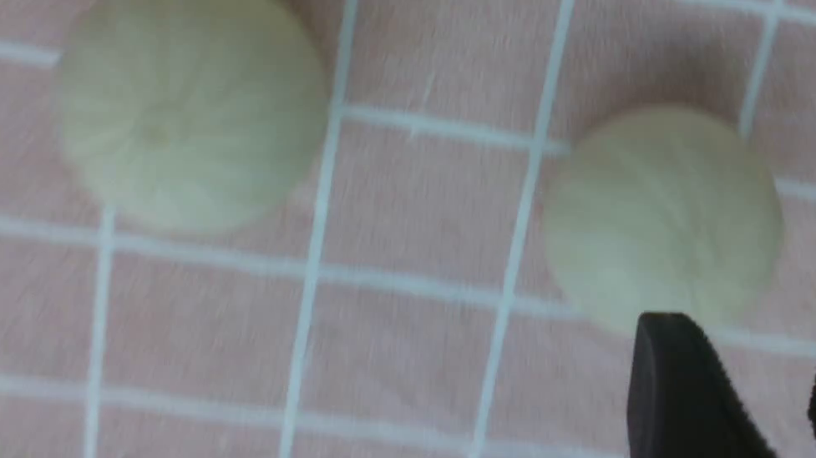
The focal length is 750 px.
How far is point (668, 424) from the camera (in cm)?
8.9
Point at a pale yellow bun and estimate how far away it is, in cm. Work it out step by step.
Position in the image: (190, 74)
Endpoints: (57, 107), (327, 97)
Apparent size = √((327 - 57)² + (107 - 97)²) = 270 px
Real size ≈ 6.0 cm
Depth = focal length · real size / apparent size = 750 · 6.0 / 270 = 16.7 cm
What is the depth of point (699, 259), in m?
0.175
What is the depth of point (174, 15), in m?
0.163
